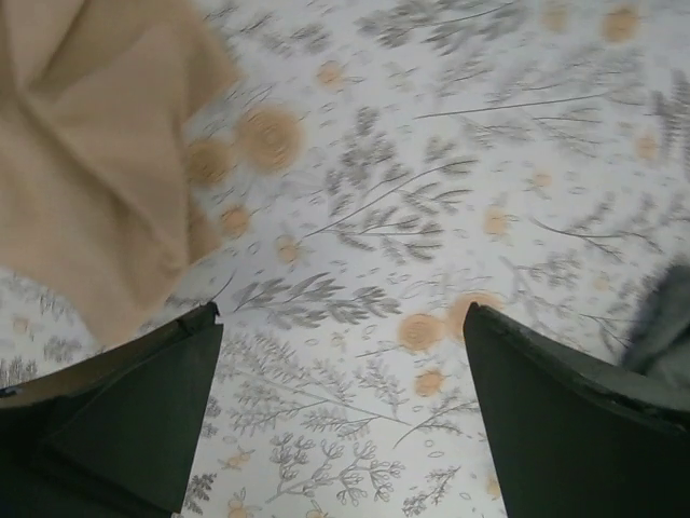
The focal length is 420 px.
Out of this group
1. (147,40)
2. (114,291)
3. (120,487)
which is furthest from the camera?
(114,291)

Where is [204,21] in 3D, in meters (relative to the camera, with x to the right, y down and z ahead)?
(-0.080, -0.137, 0.234)

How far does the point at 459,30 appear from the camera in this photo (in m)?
0.255

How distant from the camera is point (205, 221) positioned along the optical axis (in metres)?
0.257

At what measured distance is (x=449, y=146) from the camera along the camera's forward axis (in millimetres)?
268

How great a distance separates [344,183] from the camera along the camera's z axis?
0.265 meters

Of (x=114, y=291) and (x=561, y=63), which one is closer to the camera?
(x=114, y=291)

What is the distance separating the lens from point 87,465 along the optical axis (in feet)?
0.241

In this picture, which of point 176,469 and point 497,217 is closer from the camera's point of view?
point 176,469

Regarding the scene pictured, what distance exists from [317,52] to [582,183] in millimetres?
193

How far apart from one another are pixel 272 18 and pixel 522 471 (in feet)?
0.827

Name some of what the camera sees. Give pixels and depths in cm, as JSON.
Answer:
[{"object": "tan cloth", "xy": [86, 161], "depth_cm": 20.8}]

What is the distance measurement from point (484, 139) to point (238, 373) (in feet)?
0.725

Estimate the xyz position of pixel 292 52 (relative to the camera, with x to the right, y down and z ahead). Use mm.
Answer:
(-32, -125, 246)

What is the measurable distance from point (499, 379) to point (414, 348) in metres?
0.177

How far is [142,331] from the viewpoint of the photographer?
10.50 inches

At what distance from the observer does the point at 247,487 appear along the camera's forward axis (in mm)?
297

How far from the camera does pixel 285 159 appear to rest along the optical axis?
0.258m
